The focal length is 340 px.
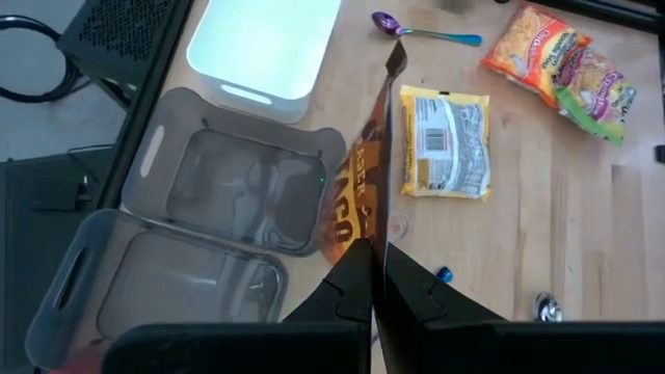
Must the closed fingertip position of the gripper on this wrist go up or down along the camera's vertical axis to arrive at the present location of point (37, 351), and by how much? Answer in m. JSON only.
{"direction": "down", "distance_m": 0.115}

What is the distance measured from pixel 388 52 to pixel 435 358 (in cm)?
48.5

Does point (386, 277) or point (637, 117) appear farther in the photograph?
point (637, 117)

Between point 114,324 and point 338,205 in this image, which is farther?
point 114,324

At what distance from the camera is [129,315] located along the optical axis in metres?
0.359

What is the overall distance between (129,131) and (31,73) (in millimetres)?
1284

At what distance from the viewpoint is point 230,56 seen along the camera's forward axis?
404mm

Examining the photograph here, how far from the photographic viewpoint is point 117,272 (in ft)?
1.203

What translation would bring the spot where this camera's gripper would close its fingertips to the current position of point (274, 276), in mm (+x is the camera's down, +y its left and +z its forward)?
(81, 80, 278)

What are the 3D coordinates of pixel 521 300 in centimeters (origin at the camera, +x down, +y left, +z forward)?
(13.8, -23.3, 41.8)

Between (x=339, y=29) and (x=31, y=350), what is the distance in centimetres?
48.7

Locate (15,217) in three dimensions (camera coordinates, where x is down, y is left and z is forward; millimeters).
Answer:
(56, 664, 691)

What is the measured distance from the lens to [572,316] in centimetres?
42.1

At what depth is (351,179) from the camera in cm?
13.5

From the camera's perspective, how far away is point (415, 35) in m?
0.492

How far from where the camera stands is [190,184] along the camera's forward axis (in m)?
0.399

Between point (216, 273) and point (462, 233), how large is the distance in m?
0.304

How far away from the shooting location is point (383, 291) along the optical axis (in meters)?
0.083

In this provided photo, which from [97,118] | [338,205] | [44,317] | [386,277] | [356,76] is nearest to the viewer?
[386,277]

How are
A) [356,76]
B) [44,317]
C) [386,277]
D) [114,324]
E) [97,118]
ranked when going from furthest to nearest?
[97,118] → [356,76] → [114,324] → [44,317] → [386,277]

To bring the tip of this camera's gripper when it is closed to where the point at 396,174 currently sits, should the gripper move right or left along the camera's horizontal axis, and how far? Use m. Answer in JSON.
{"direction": "right", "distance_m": 0.069}

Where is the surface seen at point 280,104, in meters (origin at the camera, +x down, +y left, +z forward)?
(-0.094, 0.060, 0.368)

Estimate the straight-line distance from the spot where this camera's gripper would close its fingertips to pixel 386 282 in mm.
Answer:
30

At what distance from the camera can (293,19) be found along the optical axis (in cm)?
46.0

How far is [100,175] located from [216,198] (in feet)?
1.643

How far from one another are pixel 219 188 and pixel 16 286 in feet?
1.932
